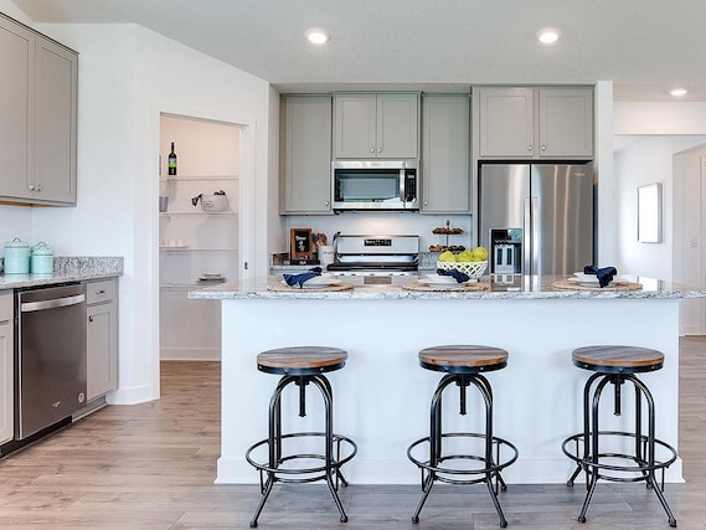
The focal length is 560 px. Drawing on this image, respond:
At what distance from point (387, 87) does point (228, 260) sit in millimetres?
2075

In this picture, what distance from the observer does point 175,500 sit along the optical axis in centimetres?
233

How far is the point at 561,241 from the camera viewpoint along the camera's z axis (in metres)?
4.48

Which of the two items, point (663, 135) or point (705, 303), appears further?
point (705, 303)

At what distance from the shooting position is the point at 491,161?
4.73 meters

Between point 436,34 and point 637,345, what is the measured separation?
2367mm

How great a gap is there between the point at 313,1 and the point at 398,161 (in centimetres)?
180

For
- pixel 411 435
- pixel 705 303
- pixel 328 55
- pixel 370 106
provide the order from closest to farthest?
pixel 411 435, pixel 328 55, pixel 370 106, pixel 705 303

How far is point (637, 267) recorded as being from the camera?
25.2 ft

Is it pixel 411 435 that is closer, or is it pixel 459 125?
pixel 411 435

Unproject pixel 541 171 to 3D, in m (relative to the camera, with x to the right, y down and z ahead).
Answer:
(1.53, -0.75, 4.51)

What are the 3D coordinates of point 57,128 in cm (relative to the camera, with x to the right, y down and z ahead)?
(-185, -86, 357)

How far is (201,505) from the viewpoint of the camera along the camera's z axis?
2284 millimetres

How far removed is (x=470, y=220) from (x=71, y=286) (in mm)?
3400

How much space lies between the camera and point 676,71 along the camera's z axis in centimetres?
424

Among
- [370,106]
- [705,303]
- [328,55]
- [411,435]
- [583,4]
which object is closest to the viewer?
[411,435]

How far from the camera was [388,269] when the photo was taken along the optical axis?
496 cm

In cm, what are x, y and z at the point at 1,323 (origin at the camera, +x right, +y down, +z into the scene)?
(-166, 28, 271)

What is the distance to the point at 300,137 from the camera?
197 inches

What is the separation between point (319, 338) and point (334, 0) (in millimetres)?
2040

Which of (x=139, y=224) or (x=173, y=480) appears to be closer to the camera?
(x=173, y=480)

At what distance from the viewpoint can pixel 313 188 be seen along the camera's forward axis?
16.5 feet

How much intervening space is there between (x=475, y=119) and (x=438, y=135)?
378mm
